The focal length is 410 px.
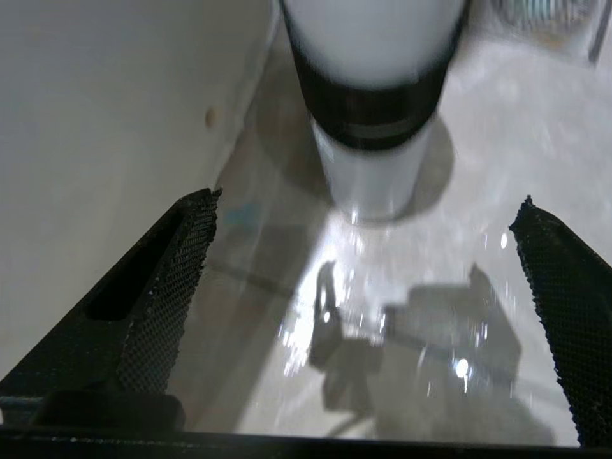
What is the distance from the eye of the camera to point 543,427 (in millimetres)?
267

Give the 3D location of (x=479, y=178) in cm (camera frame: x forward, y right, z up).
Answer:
(31.0, 13.4, 4.0)

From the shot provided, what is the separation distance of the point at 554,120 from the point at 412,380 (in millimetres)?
229

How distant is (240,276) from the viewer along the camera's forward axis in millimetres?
320

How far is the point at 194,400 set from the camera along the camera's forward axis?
0.978 feet

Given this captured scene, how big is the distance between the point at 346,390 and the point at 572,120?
269 mm

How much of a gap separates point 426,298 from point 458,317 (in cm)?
2.7

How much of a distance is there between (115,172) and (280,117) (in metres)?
0.147

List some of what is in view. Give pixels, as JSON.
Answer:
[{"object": "black band", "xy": [370, 95]}]

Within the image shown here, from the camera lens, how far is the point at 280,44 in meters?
0.358

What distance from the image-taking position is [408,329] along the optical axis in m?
0.294

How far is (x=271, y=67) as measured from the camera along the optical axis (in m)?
0.355

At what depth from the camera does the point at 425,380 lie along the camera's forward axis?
0.285m

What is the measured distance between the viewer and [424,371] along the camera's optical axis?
287mm

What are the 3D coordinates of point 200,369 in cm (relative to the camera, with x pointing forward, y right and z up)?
(30.4, -7.7, -10.3)
